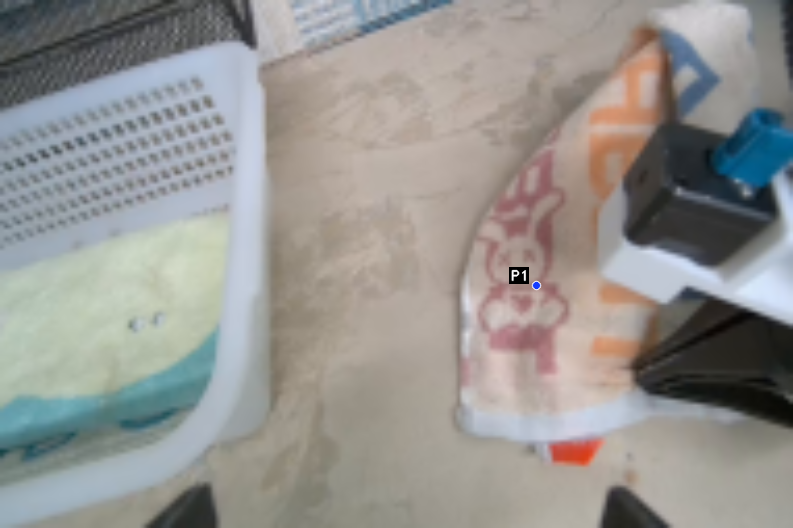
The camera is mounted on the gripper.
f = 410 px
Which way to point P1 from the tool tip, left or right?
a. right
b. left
a
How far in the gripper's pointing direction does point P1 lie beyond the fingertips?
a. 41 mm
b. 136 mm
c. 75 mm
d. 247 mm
b
